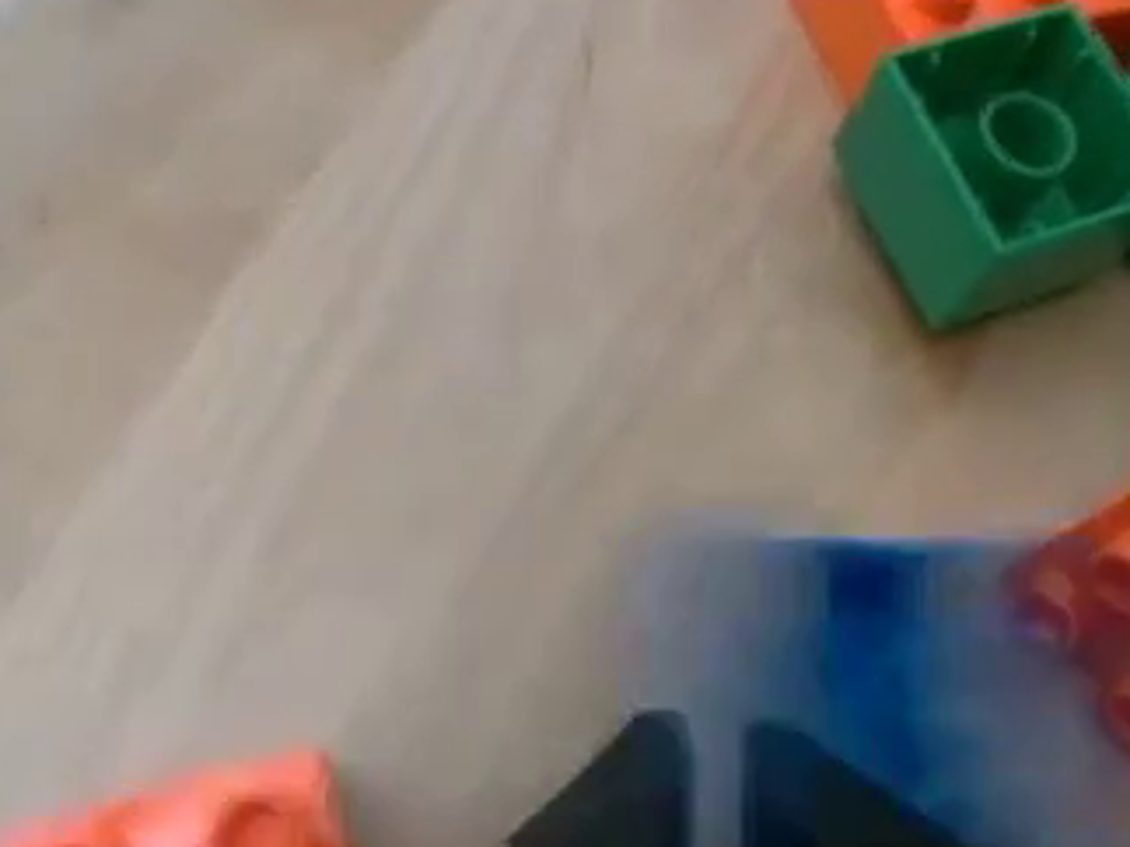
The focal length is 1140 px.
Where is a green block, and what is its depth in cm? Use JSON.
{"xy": [1005, 159], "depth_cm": 14.3}
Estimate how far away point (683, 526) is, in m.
0.14
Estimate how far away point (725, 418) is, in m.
0.15
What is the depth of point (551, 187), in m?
0.16
